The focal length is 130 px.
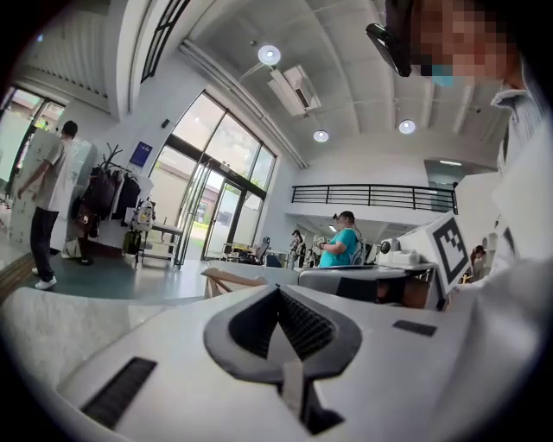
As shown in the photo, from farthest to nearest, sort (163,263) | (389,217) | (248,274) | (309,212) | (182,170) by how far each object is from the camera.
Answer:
(309,212) → (389,217) → (182,170) → (163,263) → (248,274)

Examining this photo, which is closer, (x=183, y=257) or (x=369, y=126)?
(x=183, y=257)

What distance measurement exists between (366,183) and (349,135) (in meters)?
2.343

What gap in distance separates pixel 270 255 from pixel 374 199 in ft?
13.126

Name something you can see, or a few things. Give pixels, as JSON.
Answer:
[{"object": "hanger", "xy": [226, 278]}]

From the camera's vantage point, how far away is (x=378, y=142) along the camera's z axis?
3.957 metres

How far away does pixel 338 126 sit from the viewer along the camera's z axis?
4322 millimetres

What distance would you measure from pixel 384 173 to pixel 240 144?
5.132 meters

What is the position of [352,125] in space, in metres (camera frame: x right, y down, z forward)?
(3.035, -3.775, 4.052)

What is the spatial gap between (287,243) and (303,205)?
1857mm

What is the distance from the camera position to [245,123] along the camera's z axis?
3706mm

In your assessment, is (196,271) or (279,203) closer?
(196,271)

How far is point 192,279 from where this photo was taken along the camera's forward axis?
208.4 centimetres

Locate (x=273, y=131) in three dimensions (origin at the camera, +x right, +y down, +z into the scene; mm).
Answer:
(-97, -3186, 4133)

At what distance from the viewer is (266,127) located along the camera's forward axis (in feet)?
13.223

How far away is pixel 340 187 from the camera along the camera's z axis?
15.163 feet

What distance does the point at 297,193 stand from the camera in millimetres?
5689

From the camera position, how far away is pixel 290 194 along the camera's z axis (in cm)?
572.5
